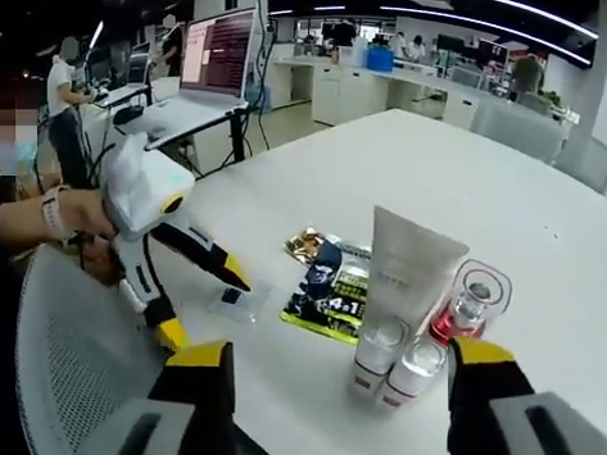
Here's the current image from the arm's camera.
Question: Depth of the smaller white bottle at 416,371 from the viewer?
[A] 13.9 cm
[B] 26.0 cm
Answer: [A] 13.9 cm

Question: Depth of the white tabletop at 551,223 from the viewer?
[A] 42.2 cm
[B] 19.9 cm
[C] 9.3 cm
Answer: [A] 42.2 cm

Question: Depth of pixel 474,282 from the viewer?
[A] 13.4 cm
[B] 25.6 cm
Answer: [A] 13.4 cm

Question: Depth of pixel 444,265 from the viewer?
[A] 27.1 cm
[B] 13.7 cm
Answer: [B] 13.7 cm

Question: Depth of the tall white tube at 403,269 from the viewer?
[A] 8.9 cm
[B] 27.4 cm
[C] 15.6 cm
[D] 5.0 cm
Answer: [C] 15.6 cm

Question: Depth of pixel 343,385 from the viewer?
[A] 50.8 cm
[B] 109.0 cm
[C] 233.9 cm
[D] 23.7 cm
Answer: [D] 23.7 cm

